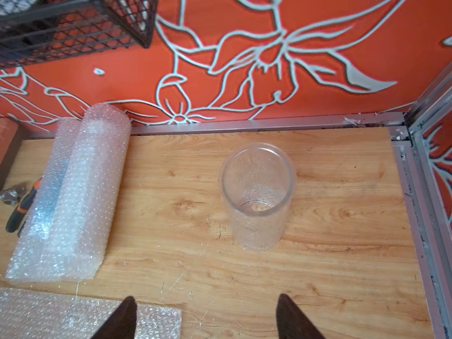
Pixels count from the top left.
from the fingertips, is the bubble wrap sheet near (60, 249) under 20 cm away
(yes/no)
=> no
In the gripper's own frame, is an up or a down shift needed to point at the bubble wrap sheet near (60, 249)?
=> down
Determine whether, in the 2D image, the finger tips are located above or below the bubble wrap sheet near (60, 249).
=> below
